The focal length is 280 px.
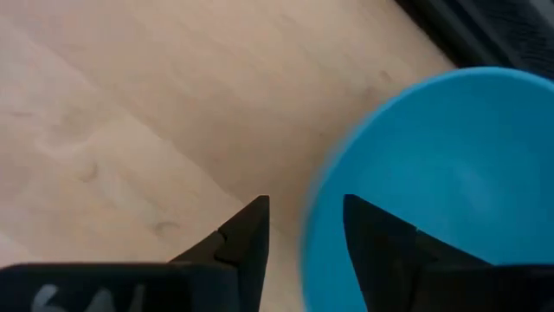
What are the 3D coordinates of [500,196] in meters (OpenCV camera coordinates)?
(0.135, 0.023, 0.168)

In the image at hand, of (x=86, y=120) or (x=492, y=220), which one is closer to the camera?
(x=86, y=120)

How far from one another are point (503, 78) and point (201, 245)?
0.157 meters

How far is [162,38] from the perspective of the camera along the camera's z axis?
146 mm

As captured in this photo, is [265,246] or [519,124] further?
[519,124]

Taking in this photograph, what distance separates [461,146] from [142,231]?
18.9cm

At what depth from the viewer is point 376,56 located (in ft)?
0.537

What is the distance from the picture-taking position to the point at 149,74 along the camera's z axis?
0.483 feet

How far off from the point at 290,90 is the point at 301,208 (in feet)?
0.225

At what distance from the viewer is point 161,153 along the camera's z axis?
152 mm

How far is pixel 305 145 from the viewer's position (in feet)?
0.534

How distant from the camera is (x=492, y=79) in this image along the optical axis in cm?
13.7

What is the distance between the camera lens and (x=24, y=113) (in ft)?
0.462

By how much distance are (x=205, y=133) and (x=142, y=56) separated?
0.051 m

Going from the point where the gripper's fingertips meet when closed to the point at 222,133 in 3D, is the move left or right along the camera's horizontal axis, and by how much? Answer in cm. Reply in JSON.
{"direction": "left", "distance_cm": 4.1}

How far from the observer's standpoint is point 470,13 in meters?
0.157

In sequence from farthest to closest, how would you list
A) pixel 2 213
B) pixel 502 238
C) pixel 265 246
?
pixel 502 238
pixel 2 213
pixel 265 246

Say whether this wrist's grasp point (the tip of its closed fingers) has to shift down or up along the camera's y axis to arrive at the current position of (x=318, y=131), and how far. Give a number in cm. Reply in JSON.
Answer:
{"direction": "up", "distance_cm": 3.4}

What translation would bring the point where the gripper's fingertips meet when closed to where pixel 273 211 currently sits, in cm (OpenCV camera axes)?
(-1.3, 1.3, 5.4)

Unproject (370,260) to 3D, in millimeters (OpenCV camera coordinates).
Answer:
(27, 30, 82)

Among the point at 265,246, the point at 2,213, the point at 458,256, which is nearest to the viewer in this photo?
the point at 458,256

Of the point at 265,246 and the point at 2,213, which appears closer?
the point at 265,246

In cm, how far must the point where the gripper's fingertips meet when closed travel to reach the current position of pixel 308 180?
5.7

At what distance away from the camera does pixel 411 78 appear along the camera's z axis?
168 mm

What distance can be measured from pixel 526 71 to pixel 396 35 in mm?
81

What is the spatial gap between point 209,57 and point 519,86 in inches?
6.20

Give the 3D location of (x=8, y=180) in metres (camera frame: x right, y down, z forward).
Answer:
(-0.139, 0.012, 0.143)
